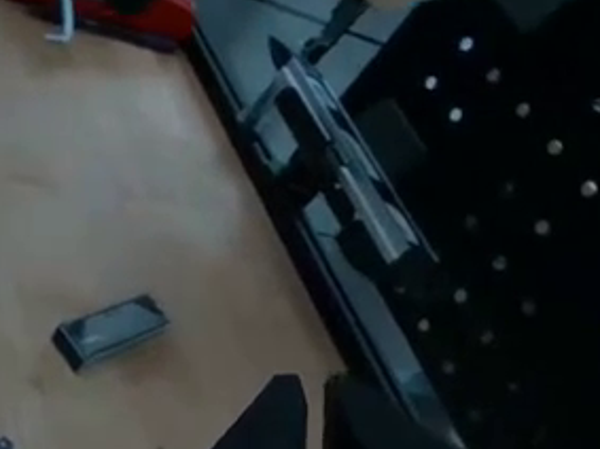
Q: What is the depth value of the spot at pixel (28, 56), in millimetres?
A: 497 mm
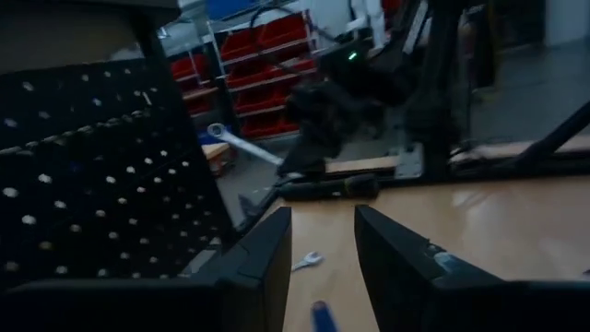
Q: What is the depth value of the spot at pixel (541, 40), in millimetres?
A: 4752 mm
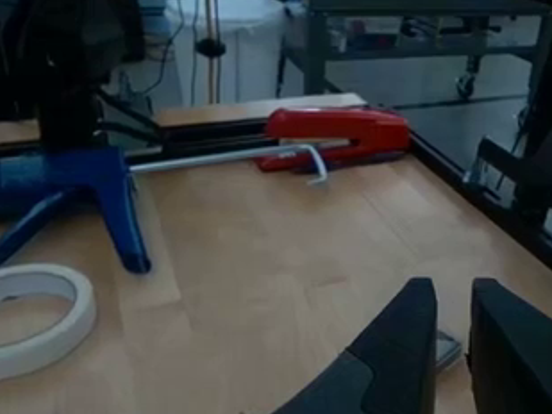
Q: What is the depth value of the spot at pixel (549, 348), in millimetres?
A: 70 mm
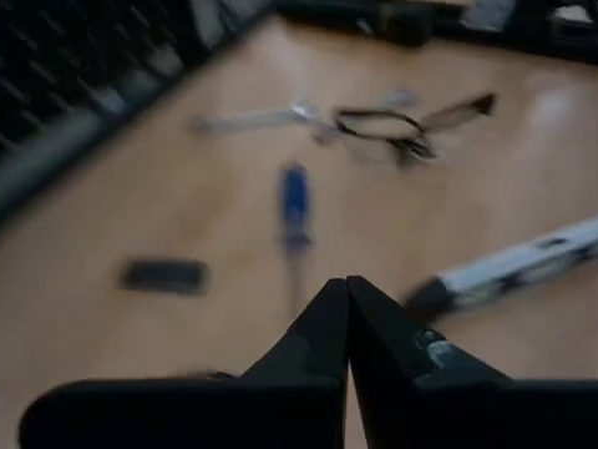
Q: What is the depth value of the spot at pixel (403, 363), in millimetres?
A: 63 mm
